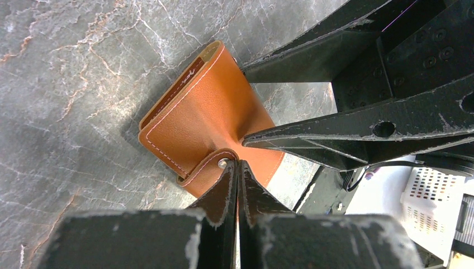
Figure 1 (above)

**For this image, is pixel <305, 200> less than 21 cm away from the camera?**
no

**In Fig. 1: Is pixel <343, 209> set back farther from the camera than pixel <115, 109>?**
yes

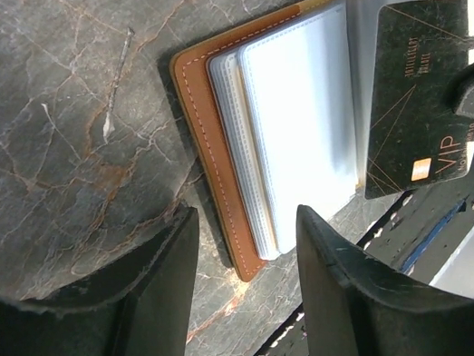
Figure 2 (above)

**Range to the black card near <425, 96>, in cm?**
around 15.1 cm

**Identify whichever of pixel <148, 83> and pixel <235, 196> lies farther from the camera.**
pixel <235, 196>

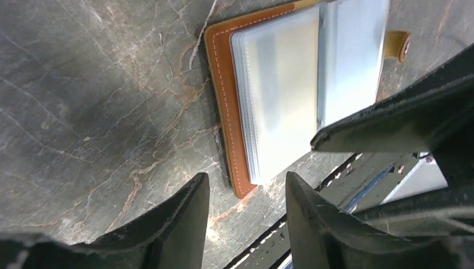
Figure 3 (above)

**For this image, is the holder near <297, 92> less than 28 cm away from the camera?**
yes

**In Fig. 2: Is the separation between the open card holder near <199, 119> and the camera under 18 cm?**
yes

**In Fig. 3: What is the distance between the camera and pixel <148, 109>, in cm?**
around 13.7 cm

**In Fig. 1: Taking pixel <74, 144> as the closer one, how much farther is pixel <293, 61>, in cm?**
around 4.2 cm

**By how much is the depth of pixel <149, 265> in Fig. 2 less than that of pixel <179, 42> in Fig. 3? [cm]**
4.4 cm

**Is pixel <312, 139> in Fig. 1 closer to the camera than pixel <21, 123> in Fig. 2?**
no

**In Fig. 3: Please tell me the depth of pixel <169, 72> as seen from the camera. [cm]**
around 13.7 cm

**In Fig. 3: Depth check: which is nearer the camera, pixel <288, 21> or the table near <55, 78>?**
the table near <55, 78>

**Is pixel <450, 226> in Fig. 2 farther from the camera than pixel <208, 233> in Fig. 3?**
yes

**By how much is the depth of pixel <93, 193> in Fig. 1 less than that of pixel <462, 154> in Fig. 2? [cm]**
5.1 cm

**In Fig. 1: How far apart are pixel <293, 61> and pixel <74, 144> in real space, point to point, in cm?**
around 13.1 cm

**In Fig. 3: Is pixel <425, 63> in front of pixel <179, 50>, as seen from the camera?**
no

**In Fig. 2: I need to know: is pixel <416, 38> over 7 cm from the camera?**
yes

